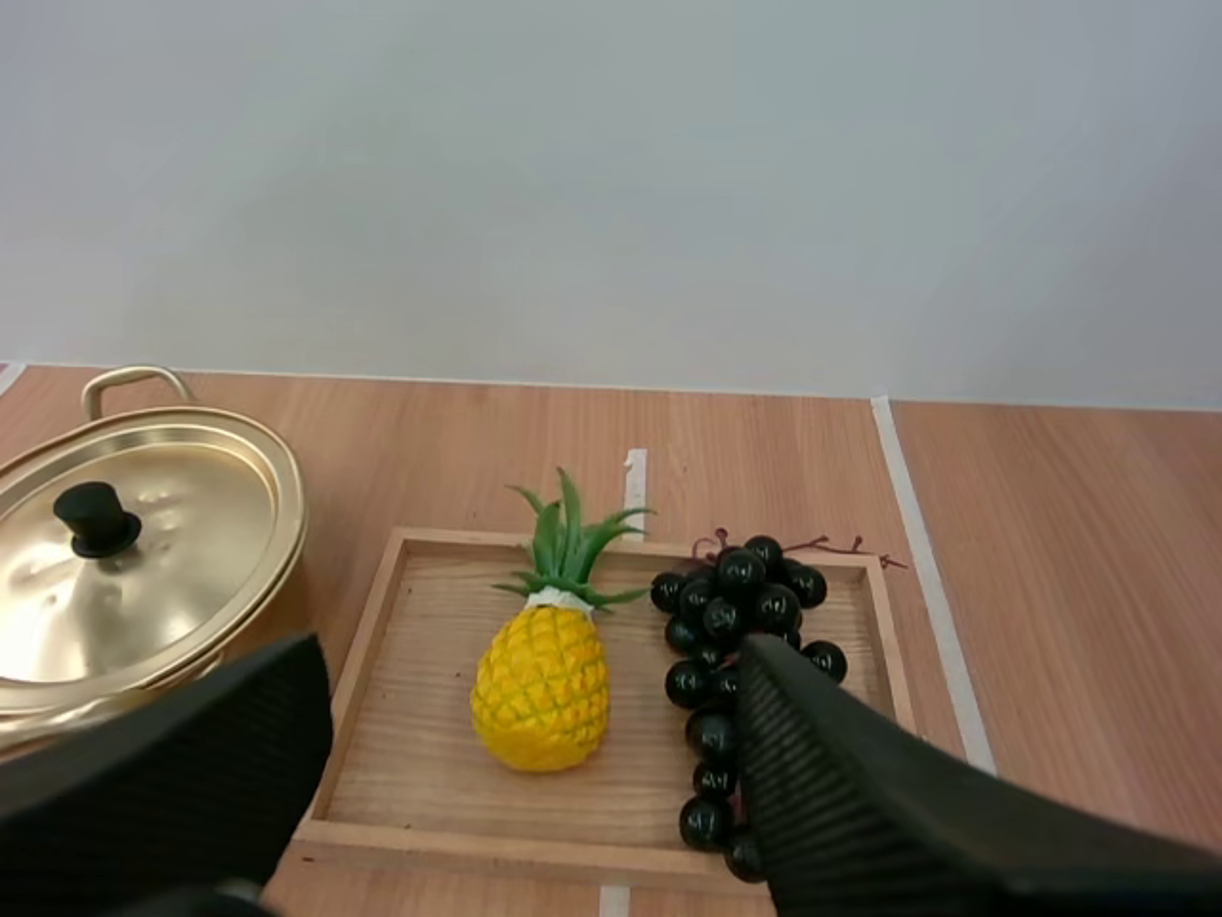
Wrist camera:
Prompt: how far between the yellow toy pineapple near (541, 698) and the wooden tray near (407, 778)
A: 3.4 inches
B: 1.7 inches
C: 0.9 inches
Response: A: 3.4 inches

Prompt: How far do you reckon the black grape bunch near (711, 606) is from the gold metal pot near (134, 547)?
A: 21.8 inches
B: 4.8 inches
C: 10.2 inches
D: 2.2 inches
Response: C: 10.2 inches

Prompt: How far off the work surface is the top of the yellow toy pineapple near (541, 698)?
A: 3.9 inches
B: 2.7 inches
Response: B: 2.7 inches

